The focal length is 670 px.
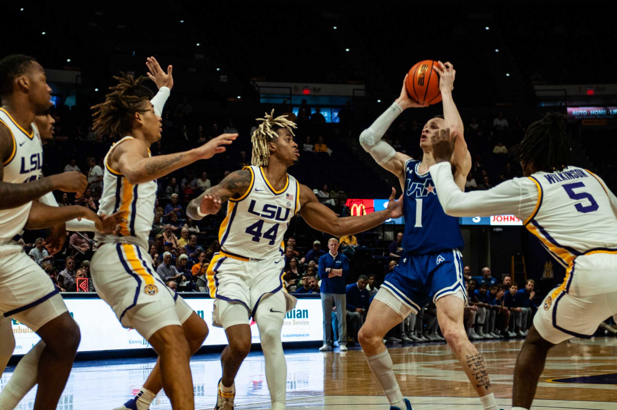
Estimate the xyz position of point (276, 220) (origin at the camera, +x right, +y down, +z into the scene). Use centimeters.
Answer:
(-25, 12, 527)

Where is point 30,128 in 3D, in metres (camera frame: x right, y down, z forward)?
(-1.67, -0.46, 4.05)

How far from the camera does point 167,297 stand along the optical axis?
4027 millimetres

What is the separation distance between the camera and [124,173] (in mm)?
4055

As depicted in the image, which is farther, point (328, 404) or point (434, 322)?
point (434, 322)

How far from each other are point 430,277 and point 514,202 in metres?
1.39

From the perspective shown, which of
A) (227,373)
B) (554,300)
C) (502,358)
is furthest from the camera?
(502,358)

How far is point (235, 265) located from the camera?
519 cm

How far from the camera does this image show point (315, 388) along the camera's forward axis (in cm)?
700

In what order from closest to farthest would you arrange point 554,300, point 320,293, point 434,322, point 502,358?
point 554,300 → point 502,358 → point 320,293 → point 434,322

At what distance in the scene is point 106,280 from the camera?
4.03m

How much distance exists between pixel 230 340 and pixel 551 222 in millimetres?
2396

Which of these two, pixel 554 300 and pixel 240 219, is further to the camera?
pixel 240 219

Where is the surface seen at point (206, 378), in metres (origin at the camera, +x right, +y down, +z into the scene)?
(-1.22, 2.08, 8.08)

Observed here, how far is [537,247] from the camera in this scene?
80.4ft

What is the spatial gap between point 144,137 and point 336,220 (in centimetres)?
180

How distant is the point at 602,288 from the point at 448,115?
2031 millimetres

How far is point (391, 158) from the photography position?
584cm

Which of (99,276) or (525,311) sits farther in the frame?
(525,311)

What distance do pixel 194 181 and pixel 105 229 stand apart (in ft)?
47.4

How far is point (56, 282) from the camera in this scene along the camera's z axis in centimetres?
1151

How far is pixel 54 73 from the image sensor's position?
1017 inches

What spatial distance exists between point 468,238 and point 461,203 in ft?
75.4
